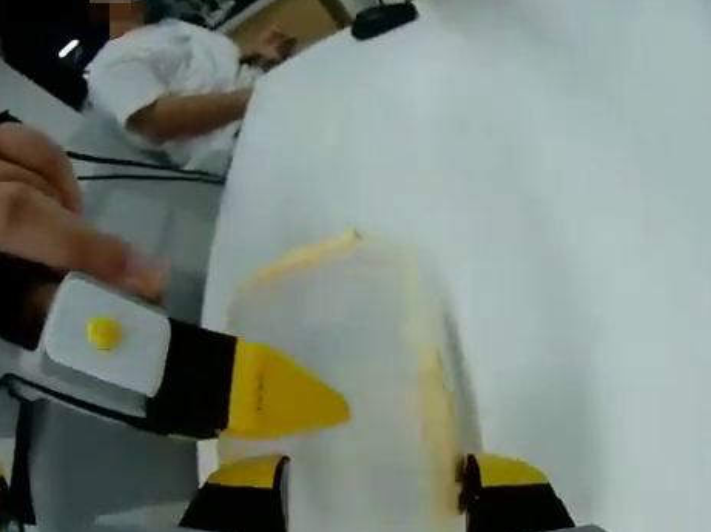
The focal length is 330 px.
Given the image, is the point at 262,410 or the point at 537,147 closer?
the point at 262,410

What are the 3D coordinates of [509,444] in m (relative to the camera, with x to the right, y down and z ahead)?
(0.081, 0.093, 0.139)

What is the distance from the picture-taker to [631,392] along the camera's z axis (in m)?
0.116

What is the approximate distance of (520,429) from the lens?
0.140 meters

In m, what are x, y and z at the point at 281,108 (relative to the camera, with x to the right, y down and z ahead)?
(-0.100, -0.213, 0.396)

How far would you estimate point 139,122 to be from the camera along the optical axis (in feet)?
1.705

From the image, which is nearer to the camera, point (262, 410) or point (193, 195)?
point (262, 410)

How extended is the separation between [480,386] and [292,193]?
23.4cm

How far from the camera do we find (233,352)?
0.244 feet

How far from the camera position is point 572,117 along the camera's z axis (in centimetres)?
19.3

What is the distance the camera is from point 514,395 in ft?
0.489

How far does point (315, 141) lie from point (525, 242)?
0.763 feet

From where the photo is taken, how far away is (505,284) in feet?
0.577

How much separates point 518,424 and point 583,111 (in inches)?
9.22

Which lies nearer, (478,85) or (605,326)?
(605,326)

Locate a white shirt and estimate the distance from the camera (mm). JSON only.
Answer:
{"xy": [168, 77], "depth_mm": 615}

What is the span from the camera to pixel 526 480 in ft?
0.231

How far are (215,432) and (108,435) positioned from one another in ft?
0.880
